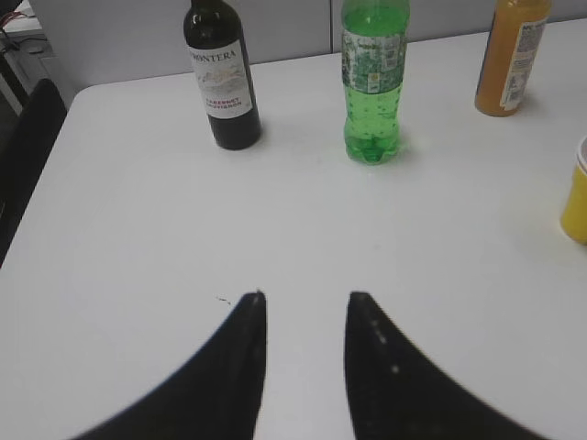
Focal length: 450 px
Is the Euclidean distance from the gripper fingertips to the sprite bottle at most 70cm? True or false?
True.
On screen, must the paper cup move down or up to reach the sprite bottle?
up
Is my hand over to the left of the paper cup? True or false?
True.
Along the gripper's pointing axis, does a displacement of 20cm bring the fingertips beyond the plane level with the paper cup? True or false?
False.
